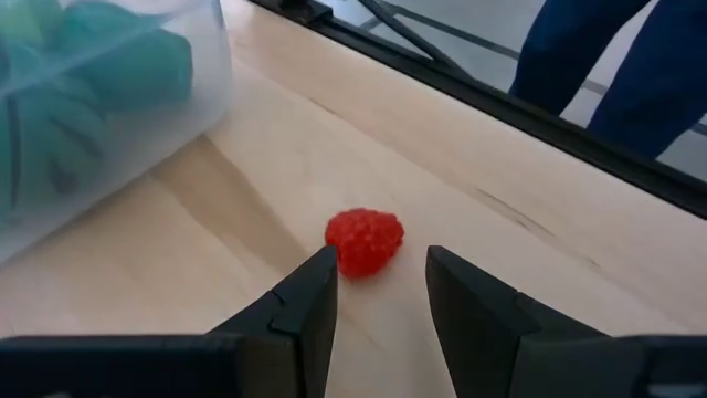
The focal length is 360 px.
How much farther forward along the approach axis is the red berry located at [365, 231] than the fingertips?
1.4 centimeters

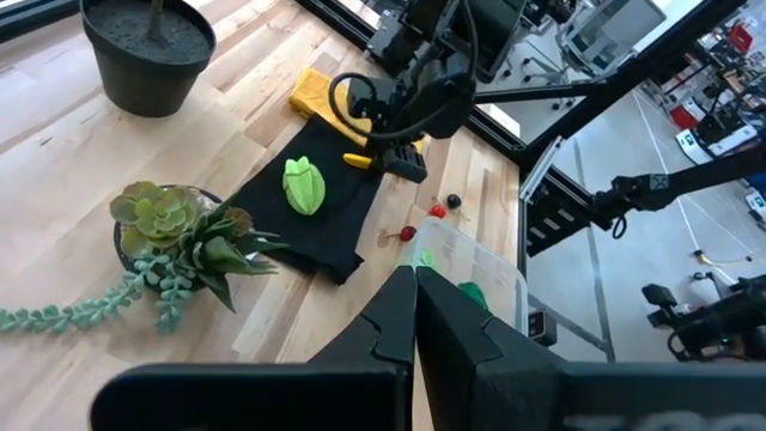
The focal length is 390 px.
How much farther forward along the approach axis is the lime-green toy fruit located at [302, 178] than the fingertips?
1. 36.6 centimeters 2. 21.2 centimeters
1. 36.6 centimeters

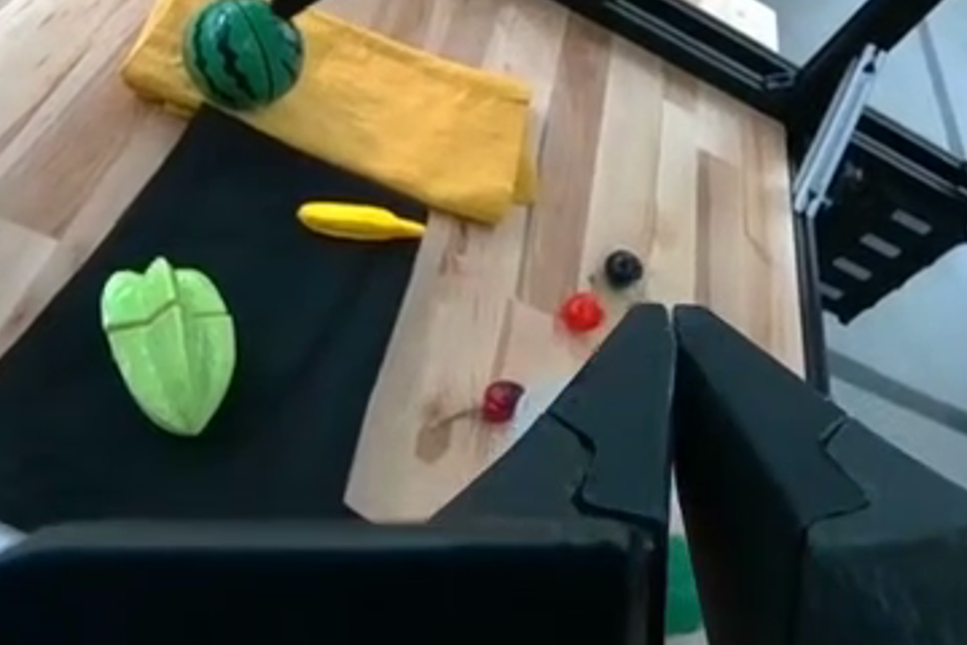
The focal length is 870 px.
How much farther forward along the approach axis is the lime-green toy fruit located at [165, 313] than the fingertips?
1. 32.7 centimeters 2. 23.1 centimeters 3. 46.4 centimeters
2. 23.1 centimeters

